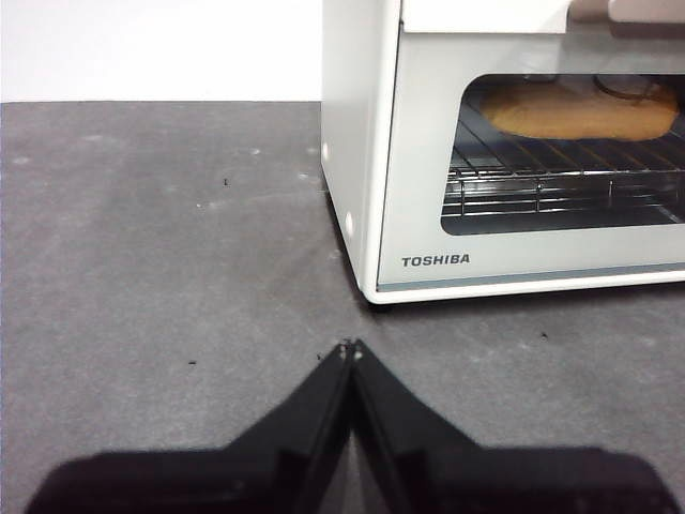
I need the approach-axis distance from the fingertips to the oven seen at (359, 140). Around 0.170 m forward.
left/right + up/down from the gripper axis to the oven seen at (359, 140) It's 0.004 m right and 0.037 m up.
